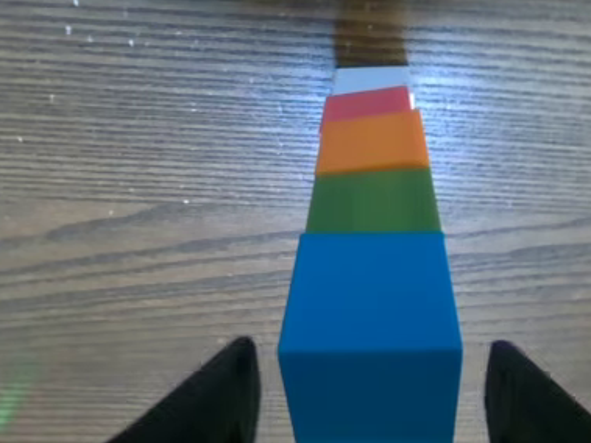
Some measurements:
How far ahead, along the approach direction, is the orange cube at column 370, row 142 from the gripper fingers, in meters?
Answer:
0.047 m
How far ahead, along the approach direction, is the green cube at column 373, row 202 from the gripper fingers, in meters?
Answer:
0.020 m
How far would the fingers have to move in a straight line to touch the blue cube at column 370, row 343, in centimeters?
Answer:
2.5 cm
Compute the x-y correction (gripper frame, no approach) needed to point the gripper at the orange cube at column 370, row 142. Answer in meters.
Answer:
left: 0.002 m and up: 0.028 m
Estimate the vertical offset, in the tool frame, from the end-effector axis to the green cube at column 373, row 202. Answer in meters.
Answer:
up: 0.025 m
